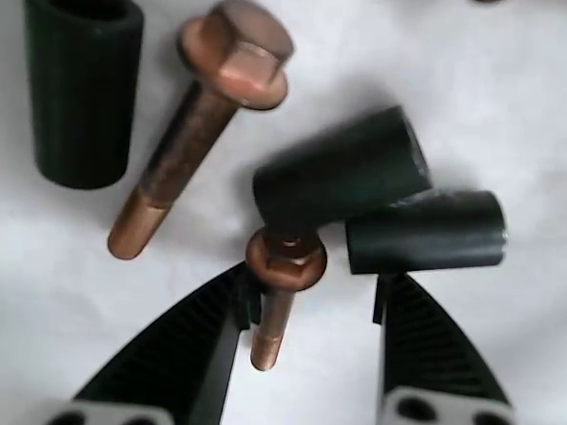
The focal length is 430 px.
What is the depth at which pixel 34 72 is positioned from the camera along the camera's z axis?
7.6 cm

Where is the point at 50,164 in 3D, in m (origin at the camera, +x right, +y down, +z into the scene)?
(-0.046, -0.010, 0.086)

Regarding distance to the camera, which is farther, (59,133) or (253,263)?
(253,263)

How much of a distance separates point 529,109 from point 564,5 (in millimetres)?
22

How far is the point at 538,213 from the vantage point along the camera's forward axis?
11.5 cm

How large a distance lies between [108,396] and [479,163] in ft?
0.319

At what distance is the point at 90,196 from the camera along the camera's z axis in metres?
0.122

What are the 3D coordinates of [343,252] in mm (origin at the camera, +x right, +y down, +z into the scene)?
(18, 12, 129)

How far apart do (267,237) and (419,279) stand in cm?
5.2

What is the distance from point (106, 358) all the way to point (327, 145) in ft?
0.468

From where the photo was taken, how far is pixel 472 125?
0.100 m

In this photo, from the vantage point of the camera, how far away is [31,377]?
7.75 inches

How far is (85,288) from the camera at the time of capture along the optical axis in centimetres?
15.0

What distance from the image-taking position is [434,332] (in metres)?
0.098

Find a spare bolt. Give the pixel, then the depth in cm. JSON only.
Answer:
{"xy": [201, 129], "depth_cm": 8.9}

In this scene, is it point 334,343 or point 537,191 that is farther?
point 334,343

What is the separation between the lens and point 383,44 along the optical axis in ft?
0.296

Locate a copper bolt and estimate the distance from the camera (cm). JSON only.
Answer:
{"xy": [286, 260], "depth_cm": 11.4}

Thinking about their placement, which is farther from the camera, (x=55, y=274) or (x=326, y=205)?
(x=55, y=274)
